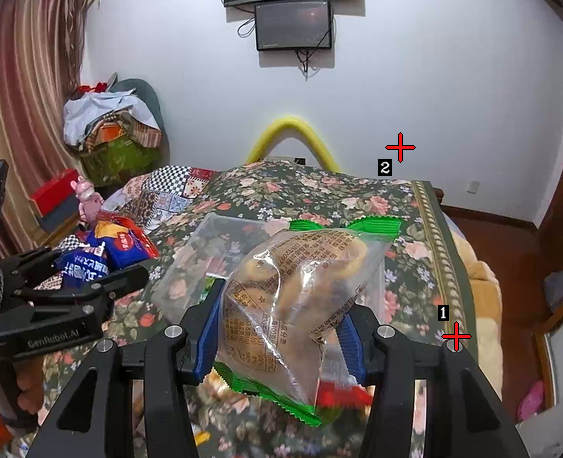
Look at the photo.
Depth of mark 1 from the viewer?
22.9 cm
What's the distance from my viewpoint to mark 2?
123.4 cm
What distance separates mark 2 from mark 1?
126.7 cm
